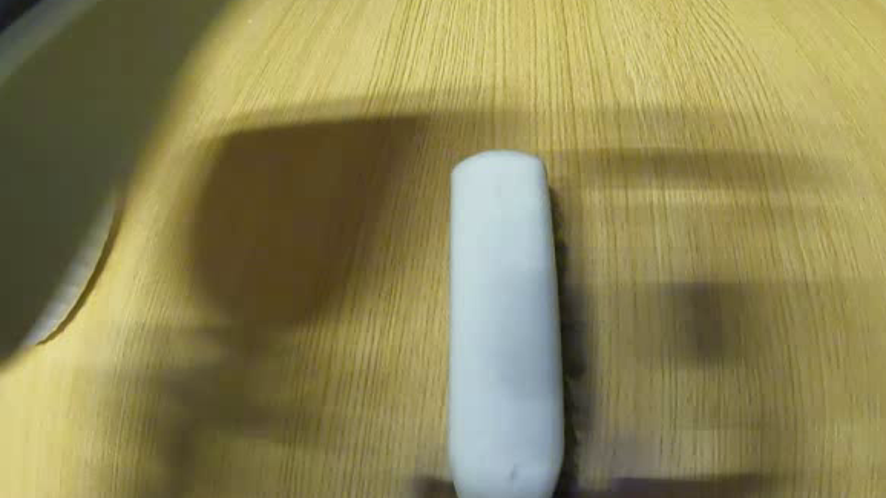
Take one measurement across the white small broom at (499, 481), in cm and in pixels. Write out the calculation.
Physical span ~ 3.2 cm
Edge pixels: (450, 481), (558, 483)
Span in pixels = sqrt((558 - 450)**2 + (483 - 481)**2) = 108 px
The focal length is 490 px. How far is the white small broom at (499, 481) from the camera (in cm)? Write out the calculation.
Depth = focal length * physical span / span in pixels = 490 * 3.2 / 108 = 14.5 cm
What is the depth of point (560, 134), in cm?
21.3
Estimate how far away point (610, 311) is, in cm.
18.2
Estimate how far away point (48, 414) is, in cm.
27.4
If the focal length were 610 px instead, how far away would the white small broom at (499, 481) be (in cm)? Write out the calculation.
Depth = focal length * physical span / span in pixels = 610 * 3.2 / 108 = 18.1 cm
